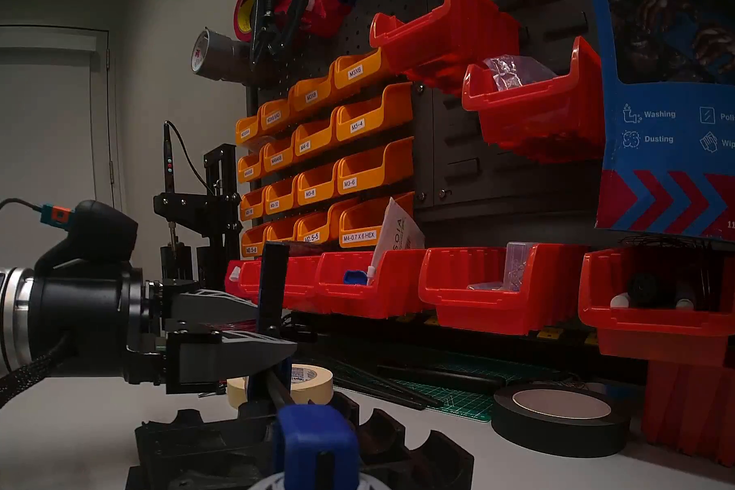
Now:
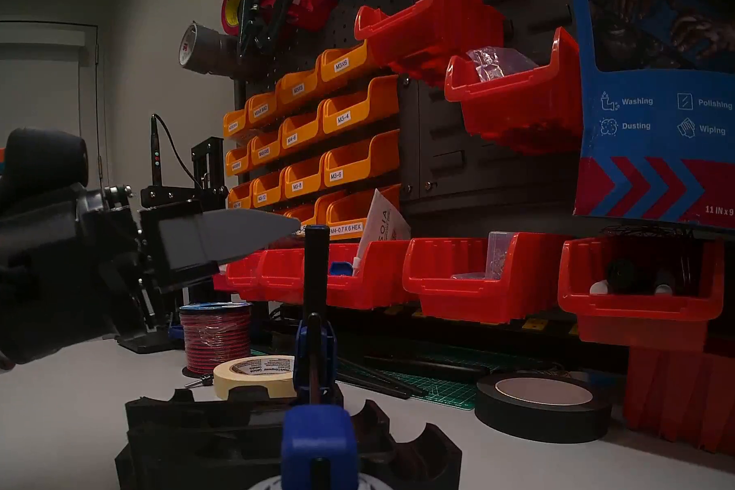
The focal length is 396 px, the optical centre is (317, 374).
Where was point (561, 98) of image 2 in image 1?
[580, 108]
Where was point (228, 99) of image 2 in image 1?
[239, 105]
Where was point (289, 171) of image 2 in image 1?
[302, 178]
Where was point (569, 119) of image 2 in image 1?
[588, 129]
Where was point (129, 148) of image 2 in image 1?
[141, 153]
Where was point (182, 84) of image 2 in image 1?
[194, 89]
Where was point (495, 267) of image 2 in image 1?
[513, 278]
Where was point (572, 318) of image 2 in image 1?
[591, 329]
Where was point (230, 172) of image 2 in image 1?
[242, 179]
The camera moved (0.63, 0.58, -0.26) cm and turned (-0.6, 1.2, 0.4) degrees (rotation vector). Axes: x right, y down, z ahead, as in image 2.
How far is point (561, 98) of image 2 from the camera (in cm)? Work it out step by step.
Match in image 1: (580, 108)
Lens distortion: too large to triangulate
Depth by eye ~ 26.3 cm
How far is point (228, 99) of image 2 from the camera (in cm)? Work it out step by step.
Match in image 1: (239, 105)
Lens distortion: too large to triangulate
Depth by eye ~ 106.4 cm
